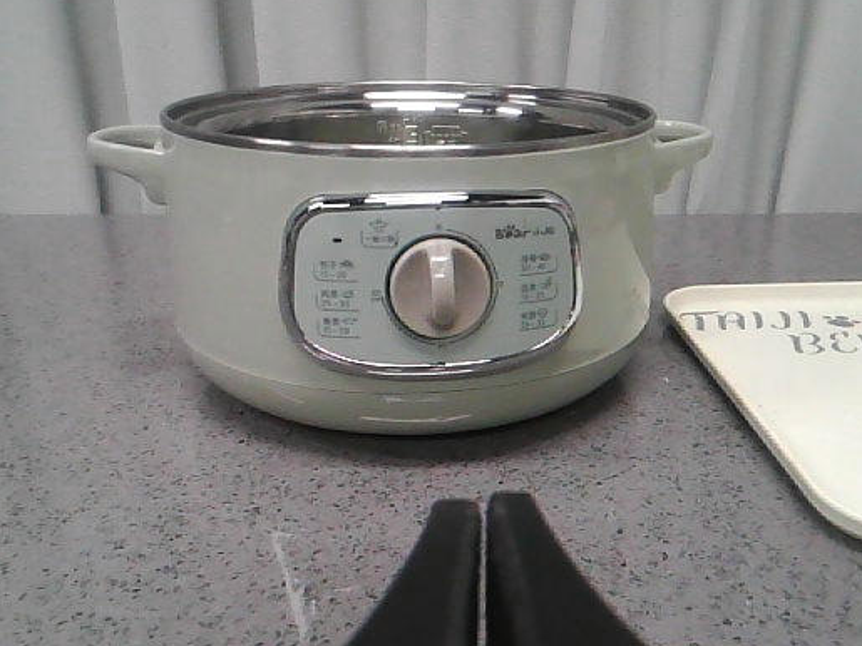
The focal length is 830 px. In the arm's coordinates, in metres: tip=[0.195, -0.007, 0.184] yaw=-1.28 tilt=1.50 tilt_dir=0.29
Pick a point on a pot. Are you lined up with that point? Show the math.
Pot: at (407, 256)
Going straight down, the gripper lands: below the image
Gap right in the image ≈ -0.023 m
Gap up in the image ≈ 0.197 m
Image right, in the arm's axes = (cos(yaw), sin(yaw)) = (cos(-1.28), sin(-1.28)) = (0.287, -0.958)
Image up, in the arm's axes = (-sin(yaw), cos(yaw)) = (0.958, 0.287)
Move = gap right * image right + gap up * image up = -0.023 * (0.287, -0.958) + 0.197 * (0.958, 0.287) = (0.182, 0.079) m
Target = tip + move = (0.195, -0.007) + (0.182, 0.079) = (0.377, 0.072) m
Length of the move = sqrt(0.182^2 + 0.079^2) = 0.198 m
Lined up (within 0.02 m)? 0.198 >= 0.02, so no
